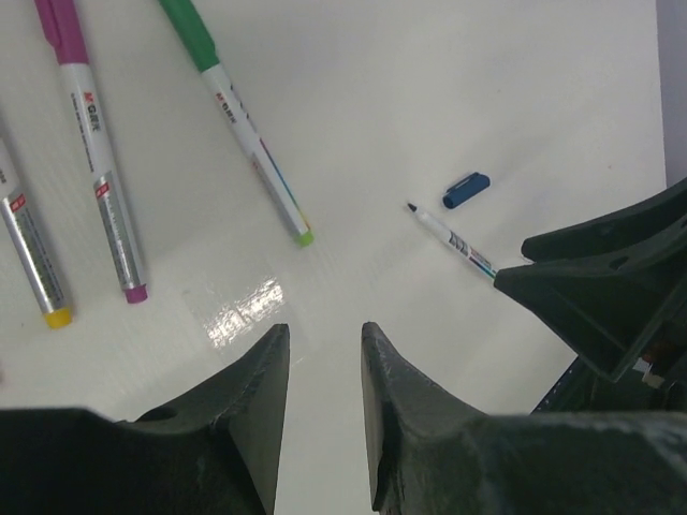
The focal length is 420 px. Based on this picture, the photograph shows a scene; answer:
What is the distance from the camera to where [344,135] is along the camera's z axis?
0.24 metres

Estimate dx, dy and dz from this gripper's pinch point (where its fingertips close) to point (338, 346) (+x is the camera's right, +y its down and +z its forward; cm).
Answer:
(0.2, 2.9, 11.5)

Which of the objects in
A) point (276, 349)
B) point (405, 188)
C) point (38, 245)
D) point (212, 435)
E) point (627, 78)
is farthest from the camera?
point (627, 78)

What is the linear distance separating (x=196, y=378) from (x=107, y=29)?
0.16 metres

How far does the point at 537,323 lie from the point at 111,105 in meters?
0.38

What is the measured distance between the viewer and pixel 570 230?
239mm

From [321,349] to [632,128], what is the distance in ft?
1.44

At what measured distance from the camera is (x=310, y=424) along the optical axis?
259 millimetres

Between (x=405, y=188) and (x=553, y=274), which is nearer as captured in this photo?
(x=553, y=274)

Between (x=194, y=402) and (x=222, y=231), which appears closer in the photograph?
(x=194, y=402)

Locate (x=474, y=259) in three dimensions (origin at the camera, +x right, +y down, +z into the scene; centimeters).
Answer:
(9.8, -0.2, 32.6)

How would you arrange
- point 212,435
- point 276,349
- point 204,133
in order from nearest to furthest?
point 212,435, point 276,349, point 204,133

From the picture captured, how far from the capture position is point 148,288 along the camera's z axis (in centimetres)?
19.5

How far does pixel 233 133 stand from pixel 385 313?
150 mm

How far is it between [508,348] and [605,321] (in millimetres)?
177

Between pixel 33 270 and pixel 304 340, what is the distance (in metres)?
0.14

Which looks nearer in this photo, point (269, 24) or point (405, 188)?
point (269, 24)

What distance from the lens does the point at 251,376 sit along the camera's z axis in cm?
9.5

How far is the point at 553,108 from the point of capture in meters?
0.36

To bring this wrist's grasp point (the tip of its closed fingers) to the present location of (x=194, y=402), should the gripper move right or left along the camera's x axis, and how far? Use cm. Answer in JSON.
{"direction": "left", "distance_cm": 2.2}

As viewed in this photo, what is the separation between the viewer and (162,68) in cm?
18.5

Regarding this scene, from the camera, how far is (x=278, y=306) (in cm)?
23.6

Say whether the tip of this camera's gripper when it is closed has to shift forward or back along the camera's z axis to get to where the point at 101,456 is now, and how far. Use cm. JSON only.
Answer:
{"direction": "back", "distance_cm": 11.3}

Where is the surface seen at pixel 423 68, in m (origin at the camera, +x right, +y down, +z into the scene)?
(0.049, -0.127, 0.273)

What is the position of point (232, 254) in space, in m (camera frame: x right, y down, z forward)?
(-0.060, -0.003, 0.216)

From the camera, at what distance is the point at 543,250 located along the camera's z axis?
25.6 centimetres

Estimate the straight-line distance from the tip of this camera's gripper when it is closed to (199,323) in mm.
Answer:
92
